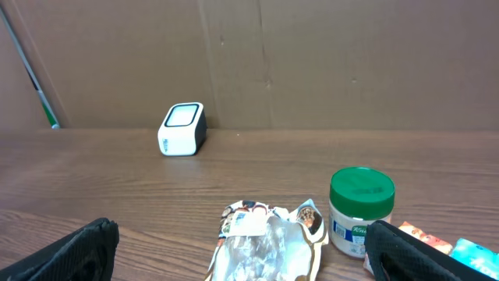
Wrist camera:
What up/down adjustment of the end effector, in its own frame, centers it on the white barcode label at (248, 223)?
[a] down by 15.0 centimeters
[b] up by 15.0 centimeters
[a]
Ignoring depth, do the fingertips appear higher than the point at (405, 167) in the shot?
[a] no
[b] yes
[a]
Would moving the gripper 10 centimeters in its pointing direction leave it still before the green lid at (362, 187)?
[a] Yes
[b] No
[a]
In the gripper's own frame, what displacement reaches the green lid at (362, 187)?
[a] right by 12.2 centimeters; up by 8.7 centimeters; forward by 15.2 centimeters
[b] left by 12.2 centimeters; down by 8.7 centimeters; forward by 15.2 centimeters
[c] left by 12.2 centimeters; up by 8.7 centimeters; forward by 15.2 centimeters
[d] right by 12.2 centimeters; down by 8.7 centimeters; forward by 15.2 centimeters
[d]
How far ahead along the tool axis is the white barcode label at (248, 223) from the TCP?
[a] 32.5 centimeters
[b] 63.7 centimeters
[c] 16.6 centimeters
[c]
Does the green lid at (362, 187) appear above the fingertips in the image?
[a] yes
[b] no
[a]
